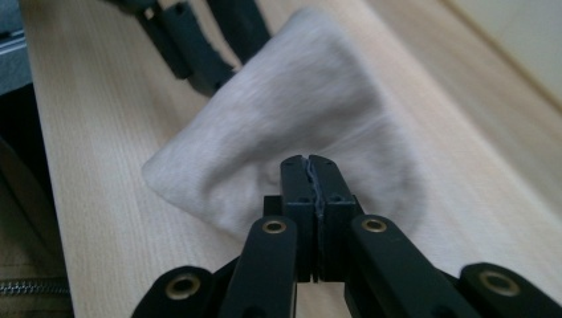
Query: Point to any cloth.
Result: [292, 126]
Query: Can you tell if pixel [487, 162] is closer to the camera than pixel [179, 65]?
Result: No
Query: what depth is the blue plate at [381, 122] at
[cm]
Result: I'd need a view that shows the blue plate, and this one doesn't.
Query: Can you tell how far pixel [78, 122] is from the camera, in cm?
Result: Approx. 15.0 centimetres
